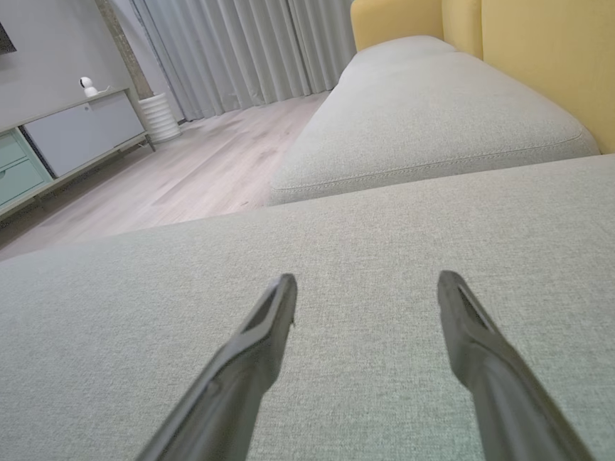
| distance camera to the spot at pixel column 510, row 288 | 19.8 centimetres |
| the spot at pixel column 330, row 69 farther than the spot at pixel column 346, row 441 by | 325.0 centimetres |
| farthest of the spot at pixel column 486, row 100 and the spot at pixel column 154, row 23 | the spot at pixel column 154, row 23 |
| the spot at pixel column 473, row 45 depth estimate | 139.7 centimetres |
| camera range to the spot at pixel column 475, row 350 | 7.5 centimetres |
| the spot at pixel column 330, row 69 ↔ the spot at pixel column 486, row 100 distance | 305.7 centimetres |
